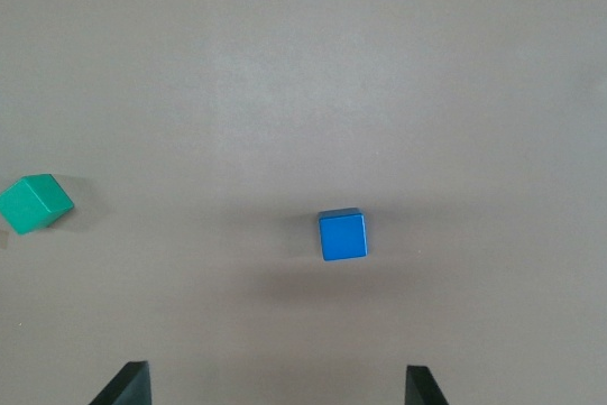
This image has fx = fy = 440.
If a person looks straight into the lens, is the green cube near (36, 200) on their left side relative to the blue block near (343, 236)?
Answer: no
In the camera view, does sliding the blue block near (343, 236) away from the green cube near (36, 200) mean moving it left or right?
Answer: right
